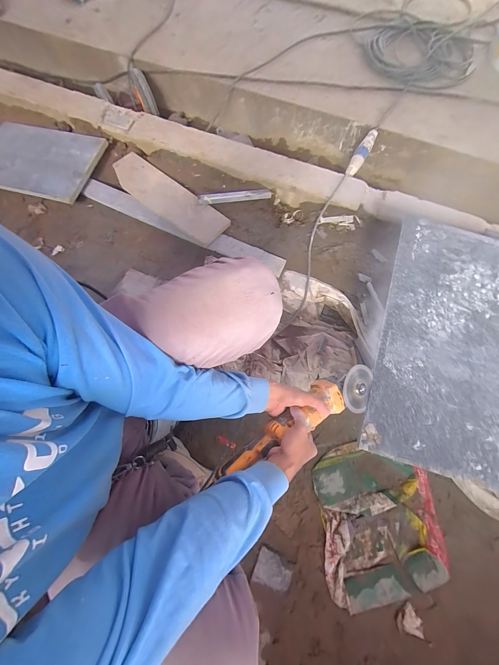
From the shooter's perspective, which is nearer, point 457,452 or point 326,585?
point 457,452

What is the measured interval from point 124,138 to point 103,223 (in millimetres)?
406

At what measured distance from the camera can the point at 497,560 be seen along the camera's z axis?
0.675m

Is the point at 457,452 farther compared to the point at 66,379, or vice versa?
the point at 457,452

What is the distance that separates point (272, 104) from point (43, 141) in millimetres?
932

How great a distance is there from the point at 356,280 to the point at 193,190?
709 mm

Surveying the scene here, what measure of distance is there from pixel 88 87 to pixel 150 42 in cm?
41.7

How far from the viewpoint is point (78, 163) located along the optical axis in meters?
0.929

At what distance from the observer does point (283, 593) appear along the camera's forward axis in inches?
25.33

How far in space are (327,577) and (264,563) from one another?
0.579 ft

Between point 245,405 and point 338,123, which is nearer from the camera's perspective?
point 245,405

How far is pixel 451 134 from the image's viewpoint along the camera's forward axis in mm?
986

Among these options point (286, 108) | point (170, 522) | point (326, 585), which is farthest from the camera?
point (286, 108)

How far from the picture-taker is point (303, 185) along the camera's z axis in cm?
89.6

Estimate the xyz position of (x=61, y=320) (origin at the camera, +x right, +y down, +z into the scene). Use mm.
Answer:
(-157, -10, 200)

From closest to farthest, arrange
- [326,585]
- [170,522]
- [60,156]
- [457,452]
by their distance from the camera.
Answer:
[170,522], [457,452], [326,585], [60,156]

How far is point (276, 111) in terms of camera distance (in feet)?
3.435

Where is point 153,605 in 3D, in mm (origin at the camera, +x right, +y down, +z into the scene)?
(-90, 256, 222)

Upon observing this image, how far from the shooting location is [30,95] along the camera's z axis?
995 mm

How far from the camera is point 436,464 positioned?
1.689 feet

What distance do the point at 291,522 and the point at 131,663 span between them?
1.951ft

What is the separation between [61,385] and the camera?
230 millimetres

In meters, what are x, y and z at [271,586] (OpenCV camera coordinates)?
(0.060, 0.687, 0.639)
